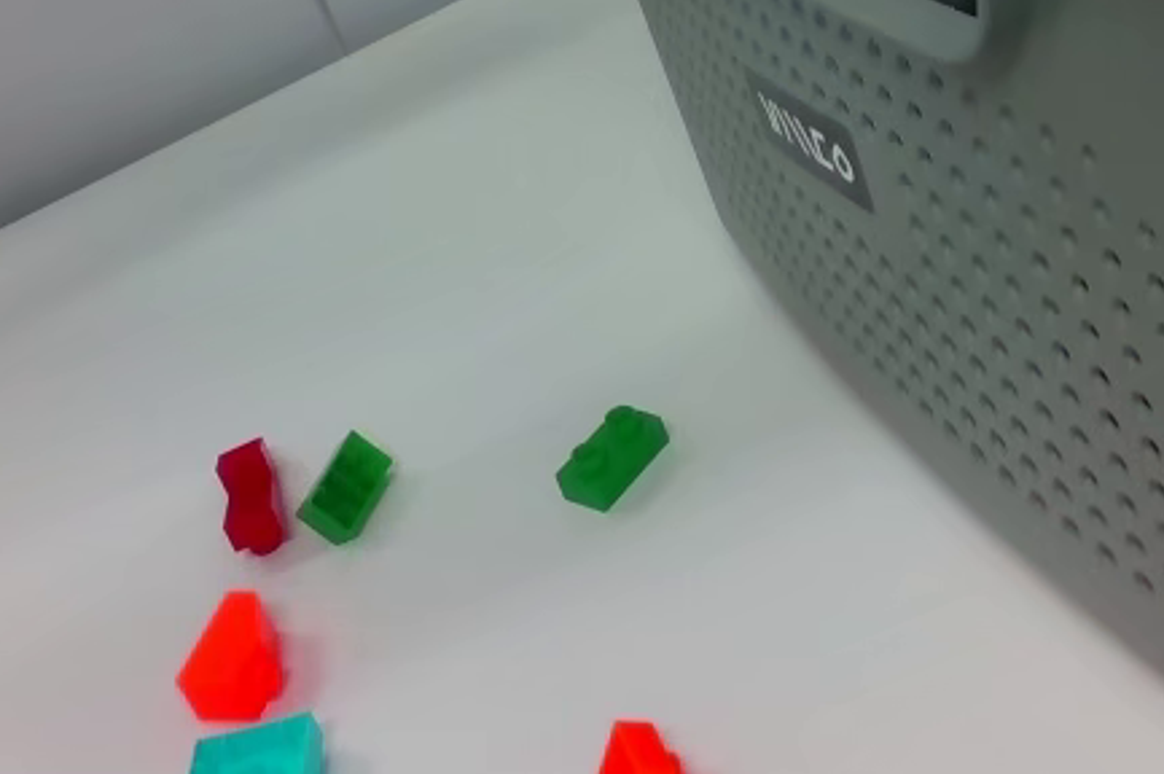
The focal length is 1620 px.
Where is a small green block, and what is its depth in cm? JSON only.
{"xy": [611, 460], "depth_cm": 45.0}
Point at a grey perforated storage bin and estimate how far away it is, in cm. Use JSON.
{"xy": [1022, 159], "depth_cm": 27.4}
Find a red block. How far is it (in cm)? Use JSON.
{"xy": [235, 670], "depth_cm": 42.7}
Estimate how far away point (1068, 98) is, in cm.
24.9
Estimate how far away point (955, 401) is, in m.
0.360
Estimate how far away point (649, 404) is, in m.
0.480
